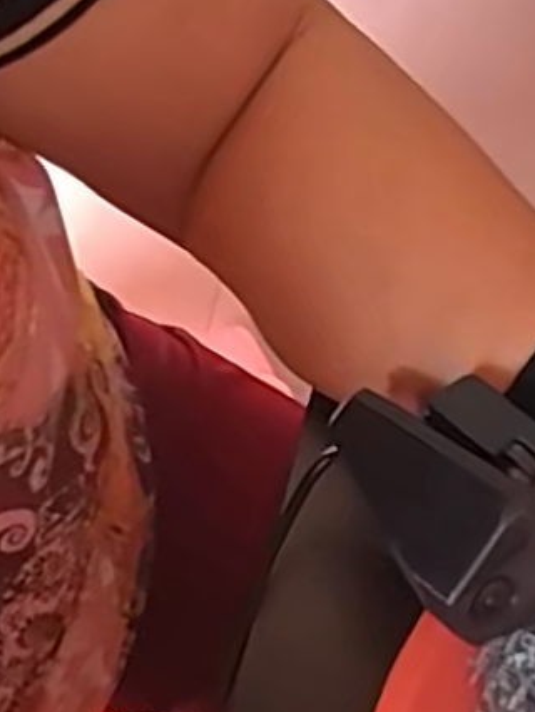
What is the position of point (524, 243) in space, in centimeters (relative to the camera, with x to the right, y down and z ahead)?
(6.8, -3.0, 26.9)

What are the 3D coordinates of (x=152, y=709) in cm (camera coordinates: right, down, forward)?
(-5.8, 18.5, 57.7)

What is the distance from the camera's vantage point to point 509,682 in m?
0.30

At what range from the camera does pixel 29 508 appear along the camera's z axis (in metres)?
0.34

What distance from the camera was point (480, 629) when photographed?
0.22 metres

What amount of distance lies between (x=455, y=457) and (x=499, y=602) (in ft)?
0.11

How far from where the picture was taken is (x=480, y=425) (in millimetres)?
241

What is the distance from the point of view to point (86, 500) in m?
0.40

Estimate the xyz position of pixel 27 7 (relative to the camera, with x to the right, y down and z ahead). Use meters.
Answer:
(-0.058, -0.085, 0.260)

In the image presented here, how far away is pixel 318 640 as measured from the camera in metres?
0.49

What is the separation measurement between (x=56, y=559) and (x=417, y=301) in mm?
176

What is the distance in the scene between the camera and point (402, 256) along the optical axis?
0.930 feet

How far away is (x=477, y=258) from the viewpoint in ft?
0.88

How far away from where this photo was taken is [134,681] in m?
0.58

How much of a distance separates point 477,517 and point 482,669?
0.09m
